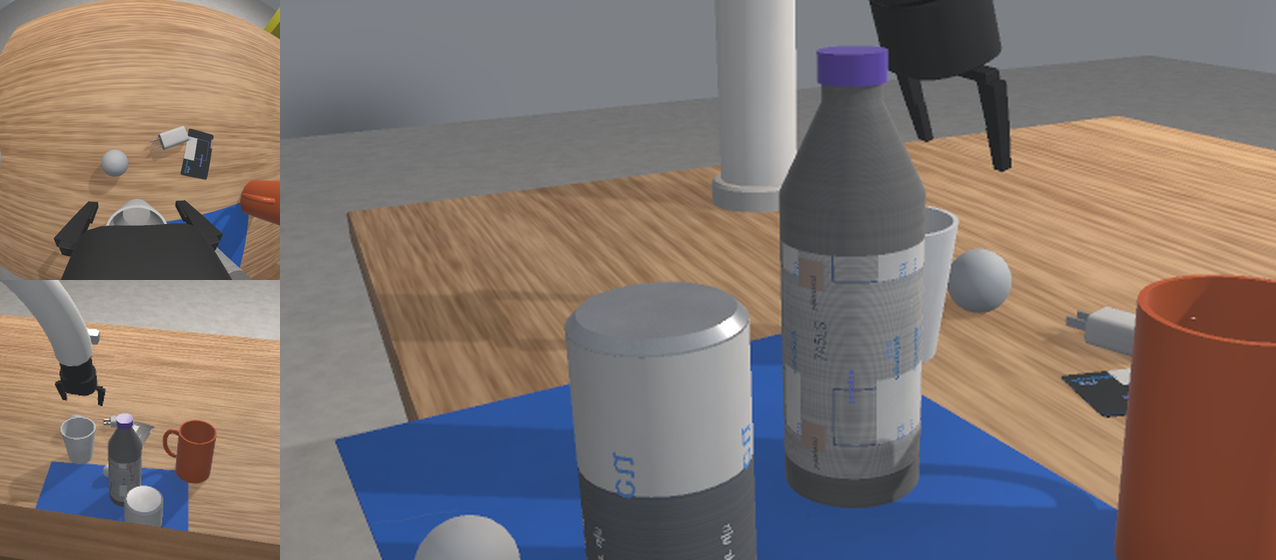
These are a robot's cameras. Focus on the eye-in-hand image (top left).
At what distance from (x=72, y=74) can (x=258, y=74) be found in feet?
1.661

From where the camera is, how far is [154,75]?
0.279 meters

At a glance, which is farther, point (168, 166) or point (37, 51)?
point (37, 51)

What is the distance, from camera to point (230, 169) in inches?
9.72

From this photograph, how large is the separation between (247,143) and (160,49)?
0.950ft

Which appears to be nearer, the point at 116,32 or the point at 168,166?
the point at 168,166

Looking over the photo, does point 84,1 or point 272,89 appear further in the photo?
point 84,1

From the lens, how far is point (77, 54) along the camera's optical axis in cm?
28.9

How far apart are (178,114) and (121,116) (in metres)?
0.105

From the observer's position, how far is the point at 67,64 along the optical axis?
0.282 m

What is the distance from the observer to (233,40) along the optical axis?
0.320m

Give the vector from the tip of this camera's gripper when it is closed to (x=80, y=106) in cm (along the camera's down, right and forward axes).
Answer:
(-12.4, -11.3, 14.1)

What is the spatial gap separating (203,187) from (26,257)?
0.441 m

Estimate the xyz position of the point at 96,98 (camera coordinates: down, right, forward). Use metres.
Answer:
(-0.080, -0.083, 0.266)

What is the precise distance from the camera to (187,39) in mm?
306

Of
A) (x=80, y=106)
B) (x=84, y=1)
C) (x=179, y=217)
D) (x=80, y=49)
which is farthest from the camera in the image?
(x=84, y=1)

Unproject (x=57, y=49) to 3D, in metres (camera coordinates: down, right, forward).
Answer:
(-0.245, -0.218, 0.293)

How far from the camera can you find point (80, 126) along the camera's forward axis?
0.835ft

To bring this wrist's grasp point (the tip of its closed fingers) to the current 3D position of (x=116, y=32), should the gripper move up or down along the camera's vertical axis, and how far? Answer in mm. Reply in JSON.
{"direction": "up", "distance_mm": 341}

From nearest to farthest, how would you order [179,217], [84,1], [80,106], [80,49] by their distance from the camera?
[179,217], [80,106], [80,49], [84,1]

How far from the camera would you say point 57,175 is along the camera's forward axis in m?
0.236

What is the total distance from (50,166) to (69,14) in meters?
0.505

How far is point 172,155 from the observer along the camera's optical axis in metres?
0.249

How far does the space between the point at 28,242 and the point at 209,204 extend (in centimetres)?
40.2

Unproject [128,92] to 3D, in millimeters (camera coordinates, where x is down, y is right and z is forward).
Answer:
(-91, -21, 269)

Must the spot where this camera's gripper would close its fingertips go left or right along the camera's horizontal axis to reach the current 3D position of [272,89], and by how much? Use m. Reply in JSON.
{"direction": "right", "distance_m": 0.405}

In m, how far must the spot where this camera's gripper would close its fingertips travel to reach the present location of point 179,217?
0.154
